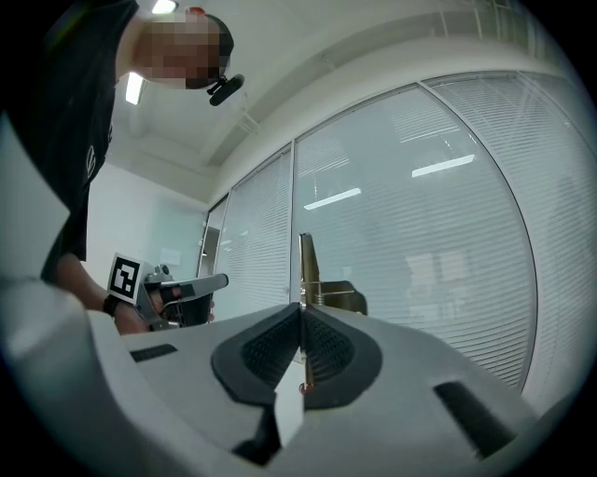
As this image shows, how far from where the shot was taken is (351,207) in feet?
2.210

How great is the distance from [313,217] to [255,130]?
233.2 centimetres

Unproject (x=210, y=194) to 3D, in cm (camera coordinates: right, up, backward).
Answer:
(-184.6, 88.1, -258.1)

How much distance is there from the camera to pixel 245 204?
1.395 meters

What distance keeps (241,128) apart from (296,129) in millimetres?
1710

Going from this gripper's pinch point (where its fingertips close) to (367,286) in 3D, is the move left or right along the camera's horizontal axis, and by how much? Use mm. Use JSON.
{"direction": "right", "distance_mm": 287}

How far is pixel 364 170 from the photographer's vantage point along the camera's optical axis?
2.230 ft

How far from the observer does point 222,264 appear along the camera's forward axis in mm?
1354

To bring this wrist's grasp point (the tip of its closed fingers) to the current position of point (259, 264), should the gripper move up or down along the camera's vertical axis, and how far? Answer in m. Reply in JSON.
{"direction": "down", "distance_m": 0.143}

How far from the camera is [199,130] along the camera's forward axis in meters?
2.041

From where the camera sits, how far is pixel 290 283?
753mm

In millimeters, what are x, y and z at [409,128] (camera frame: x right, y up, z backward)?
(623, 618, -557)

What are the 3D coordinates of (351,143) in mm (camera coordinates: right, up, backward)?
(333, 596, -779)

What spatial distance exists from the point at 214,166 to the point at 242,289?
3.136 metres

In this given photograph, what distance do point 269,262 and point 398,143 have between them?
104.9 centimetres

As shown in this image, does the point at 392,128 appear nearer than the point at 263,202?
Yes

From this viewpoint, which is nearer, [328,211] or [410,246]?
[410,246]

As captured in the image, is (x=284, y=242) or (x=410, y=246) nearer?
(x=410, y=246)

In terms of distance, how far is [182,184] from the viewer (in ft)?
7.047

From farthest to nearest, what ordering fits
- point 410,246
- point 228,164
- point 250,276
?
point 228,164 > point 250,276 > point 410,246

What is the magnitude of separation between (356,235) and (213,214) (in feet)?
8.335

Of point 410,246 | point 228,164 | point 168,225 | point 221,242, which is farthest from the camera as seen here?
point 228,164

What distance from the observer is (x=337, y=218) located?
27.78 inches

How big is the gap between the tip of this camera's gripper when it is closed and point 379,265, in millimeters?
536

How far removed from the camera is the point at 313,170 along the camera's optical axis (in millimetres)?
911

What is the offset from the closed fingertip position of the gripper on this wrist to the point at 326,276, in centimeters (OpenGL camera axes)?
(13.4, -13.6, -54.3)

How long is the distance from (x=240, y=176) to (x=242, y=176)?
0.067 m
